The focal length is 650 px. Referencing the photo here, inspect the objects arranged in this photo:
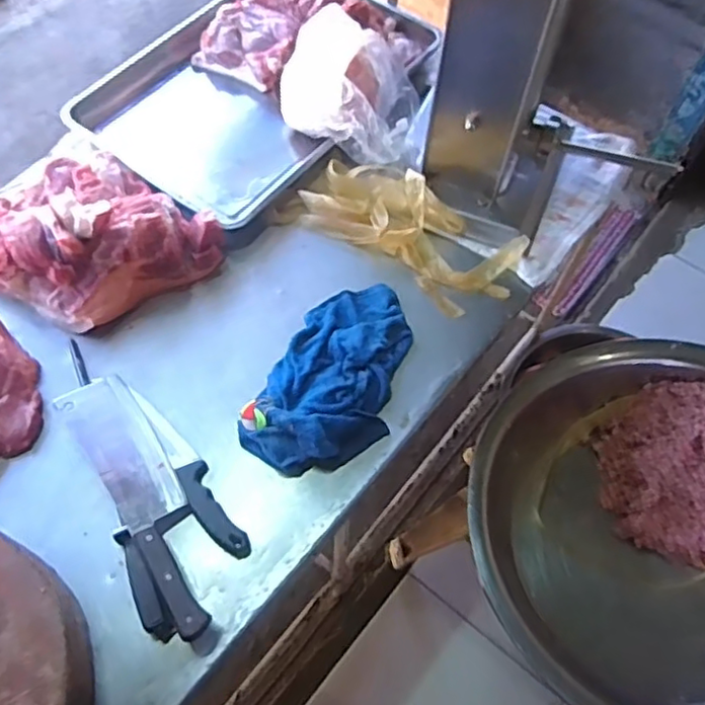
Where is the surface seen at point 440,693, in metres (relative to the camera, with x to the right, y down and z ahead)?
(0.178, 0.692, 1.296)

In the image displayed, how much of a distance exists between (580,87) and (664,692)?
5.920ft

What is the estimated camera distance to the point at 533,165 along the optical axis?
1.07 meters

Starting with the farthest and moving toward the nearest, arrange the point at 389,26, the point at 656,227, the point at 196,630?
1. the point at 656,227
2. the point at 389,26
3. the point at 196,630

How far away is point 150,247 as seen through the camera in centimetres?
90.2

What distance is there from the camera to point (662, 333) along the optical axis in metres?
1.81

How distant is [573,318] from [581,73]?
832 mm

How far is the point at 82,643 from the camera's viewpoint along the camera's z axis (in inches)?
26.84

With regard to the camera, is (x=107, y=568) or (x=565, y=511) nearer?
(x=107, y=568)

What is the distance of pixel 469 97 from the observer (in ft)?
3.03

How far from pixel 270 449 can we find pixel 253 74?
0.68 meters

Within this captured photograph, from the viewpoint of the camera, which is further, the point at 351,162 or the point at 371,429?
the point at 351,162

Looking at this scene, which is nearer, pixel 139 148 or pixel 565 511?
pixel 565 511

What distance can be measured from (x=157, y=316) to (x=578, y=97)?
172.1 centimetres

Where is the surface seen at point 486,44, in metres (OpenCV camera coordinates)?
(0.168, -0.387, 0.851)

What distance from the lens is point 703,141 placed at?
6.077ft

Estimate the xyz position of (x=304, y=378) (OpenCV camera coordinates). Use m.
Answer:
(-0.064, 0.035, 0.867)

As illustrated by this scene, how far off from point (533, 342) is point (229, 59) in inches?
35.00

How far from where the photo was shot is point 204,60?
3.822 ft

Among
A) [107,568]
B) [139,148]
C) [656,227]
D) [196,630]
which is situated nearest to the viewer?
[196,630]

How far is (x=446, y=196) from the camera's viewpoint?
103.7cm

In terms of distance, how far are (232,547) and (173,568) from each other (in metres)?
0.07

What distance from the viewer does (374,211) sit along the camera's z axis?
1.01 metres
